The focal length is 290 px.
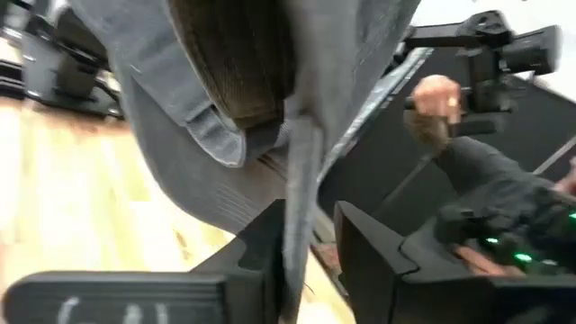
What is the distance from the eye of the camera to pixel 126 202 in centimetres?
41.1

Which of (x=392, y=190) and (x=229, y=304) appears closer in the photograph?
(x=229, y=304)

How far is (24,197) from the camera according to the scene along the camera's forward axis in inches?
12.92

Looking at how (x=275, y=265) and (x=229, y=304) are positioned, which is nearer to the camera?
(x=229, y=304)

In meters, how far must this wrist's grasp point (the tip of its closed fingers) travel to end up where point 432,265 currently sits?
0.052

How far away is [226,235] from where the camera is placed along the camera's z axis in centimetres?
48.3

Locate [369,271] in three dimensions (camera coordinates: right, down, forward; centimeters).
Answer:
(2.1, 2.8, 7.5)

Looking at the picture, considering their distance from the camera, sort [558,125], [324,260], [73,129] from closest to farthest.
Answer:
[73,129], [324,260], [558,125]

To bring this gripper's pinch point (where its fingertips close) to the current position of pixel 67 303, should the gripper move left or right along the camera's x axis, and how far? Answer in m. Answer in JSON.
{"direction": "left", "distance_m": 0.037}

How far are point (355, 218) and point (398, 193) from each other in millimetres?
2029

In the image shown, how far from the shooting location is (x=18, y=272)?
0.271m

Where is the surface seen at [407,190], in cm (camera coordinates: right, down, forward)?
(78.3, 17.1, 194.1)

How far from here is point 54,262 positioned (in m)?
0.295

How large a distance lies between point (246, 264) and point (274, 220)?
0.026 meters

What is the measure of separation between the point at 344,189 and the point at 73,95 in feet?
6.302

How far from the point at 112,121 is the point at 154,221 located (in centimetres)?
24.1

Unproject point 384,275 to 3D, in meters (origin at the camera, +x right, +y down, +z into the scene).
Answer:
(0.022, 0.025, 0.067)

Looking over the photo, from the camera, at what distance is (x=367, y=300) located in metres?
0.077

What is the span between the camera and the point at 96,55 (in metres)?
0.442

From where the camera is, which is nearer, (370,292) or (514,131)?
(370,292)

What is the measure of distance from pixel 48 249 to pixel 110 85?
363mm

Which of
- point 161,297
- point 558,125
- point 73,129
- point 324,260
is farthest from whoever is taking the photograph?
point 558,125

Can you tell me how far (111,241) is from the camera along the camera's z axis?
350 mm

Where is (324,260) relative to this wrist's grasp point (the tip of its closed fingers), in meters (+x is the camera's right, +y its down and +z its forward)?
(0.060, 0.174, 0.479)

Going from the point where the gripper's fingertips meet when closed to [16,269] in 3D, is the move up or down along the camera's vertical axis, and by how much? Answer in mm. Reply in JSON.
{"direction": "down", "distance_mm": 79}

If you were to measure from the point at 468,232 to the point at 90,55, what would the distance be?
706 millimetres

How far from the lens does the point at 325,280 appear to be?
21.49 inches
